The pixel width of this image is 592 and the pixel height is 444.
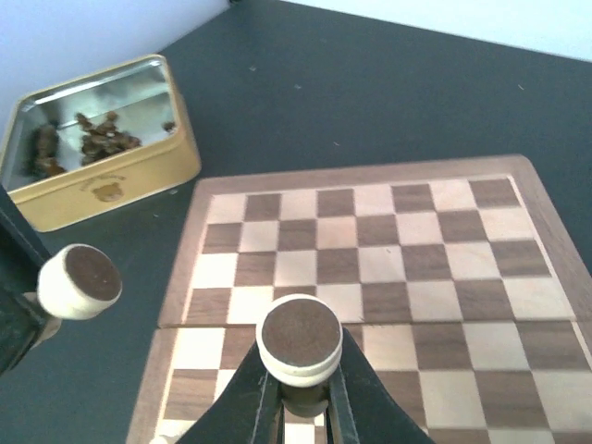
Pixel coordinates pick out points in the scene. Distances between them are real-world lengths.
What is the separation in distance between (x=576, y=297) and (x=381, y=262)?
0.393ft

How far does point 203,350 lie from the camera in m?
0.239

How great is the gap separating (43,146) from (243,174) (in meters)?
0.260

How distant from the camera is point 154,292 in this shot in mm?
299

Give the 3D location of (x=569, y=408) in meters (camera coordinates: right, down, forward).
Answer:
(0.146, 0.097, 0.188)

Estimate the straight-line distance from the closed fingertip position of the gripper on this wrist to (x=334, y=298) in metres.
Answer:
0.154

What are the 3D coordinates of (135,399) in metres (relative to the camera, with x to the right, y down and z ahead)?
(-0.108, 0.121, 0.247)

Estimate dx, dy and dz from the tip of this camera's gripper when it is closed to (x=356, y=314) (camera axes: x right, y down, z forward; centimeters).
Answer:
(3.9, 2.6, 14.2)

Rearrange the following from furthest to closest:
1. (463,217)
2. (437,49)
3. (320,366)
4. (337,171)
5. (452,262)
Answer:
(437,49) → (337,171) → (463,217) → (452,262) → (320,366)

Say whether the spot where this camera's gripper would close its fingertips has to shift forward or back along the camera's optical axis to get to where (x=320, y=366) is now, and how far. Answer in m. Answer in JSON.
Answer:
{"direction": "back", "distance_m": 0.036}

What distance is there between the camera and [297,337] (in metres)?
0.063

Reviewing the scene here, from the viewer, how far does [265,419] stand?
5.5 centimetres

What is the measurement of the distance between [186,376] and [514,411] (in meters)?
0.190

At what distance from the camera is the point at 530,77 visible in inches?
15.64

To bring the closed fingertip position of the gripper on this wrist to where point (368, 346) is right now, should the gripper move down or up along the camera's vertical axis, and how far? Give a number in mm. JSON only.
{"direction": "down", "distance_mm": 43}

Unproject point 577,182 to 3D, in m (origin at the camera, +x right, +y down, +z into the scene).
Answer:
(0.241, -0.034, 0.302)

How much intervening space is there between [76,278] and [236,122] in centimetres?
37.7

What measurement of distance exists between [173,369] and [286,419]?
0.080m

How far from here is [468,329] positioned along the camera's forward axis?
22.0 centimetres

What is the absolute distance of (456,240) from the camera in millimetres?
259

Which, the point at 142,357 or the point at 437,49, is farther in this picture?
the point at 437,49

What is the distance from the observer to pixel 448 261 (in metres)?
0.250

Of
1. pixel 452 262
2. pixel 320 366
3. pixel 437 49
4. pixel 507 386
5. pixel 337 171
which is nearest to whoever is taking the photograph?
pixel 320 366

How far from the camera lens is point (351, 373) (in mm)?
67

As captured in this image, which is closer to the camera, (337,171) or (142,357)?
(142,357)

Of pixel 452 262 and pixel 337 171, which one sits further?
pixel 337 171

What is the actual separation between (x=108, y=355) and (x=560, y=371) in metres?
0.297
